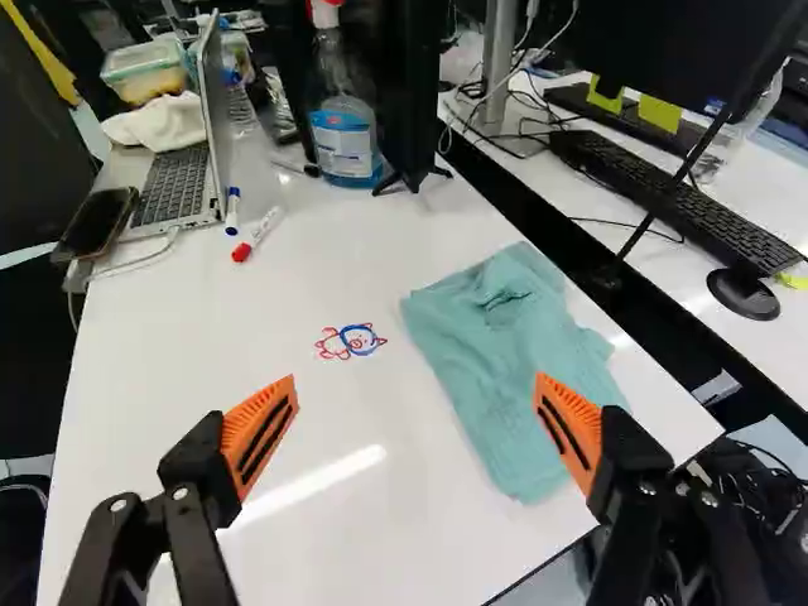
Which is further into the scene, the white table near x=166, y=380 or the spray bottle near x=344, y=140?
The spray bottle.
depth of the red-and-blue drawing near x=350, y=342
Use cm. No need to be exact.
Approx. 35 cm.
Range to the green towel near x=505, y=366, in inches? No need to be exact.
Approx. 12 in.
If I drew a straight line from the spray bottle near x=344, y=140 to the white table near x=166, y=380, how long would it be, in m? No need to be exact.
Approx. 0.41 m.
